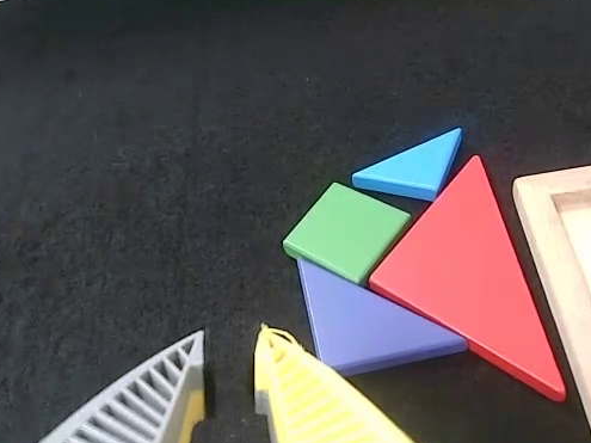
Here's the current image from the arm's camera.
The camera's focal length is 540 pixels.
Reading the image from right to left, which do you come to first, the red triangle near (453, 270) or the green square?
the red triangle

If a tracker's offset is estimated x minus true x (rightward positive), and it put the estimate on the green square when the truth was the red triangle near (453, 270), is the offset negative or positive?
negative

